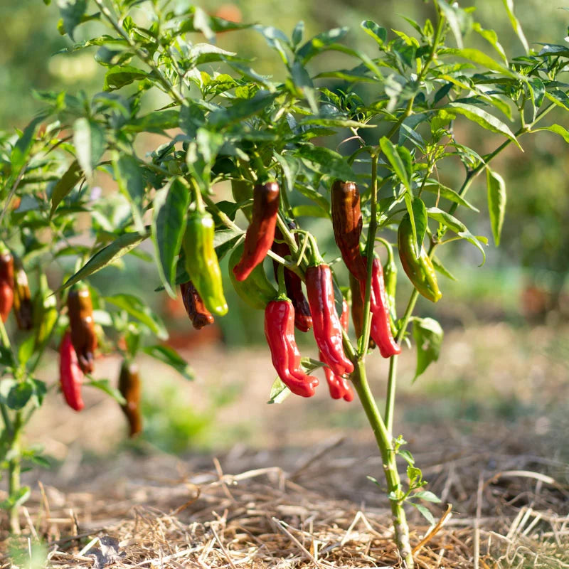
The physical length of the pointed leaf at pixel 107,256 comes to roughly 8.3 cm.
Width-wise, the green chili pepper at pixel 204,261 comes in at 2.4 cm.
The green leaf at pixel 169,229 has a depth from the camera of 66.7 cm.
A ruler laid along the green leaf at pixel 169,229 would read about 7.8 cm.
